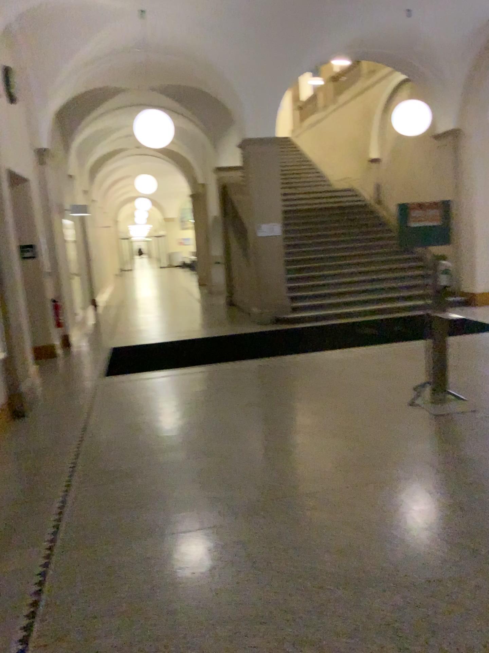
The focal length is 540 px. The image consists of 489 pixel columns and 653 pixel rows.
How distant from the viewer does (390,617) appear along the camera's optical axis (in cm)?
227

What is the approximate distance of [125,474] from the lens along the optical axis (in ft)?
12.6

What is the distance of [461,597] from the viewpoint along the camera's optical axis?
2.37 meters

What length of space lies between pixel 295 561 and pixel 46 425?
311 cm

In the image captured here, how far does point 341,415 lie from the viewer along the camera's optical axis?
15.6ft

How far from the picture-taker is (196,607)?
7.92 ft

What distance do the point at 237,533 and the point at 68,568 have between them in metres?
0.89

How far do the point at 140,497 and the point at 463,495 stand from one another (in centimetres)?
200

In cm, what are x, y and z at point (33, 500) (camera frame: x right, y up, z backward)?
(-138, -118, -354)

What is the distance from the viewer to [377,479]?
3.49 m

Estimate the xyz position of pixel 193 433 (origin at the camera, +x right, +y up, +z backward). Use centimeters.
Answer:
(-42, -97, -460)

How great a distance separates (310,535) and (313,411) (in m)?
2.10

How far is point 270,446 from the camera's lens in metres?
4.20

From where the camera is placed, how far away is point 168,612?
2.39 metres

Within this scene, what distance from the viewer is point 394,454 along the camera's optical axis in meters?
3.86

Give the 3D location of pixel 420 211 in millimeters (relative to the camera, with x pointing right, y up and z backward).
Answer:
(1633, 992, -4984)
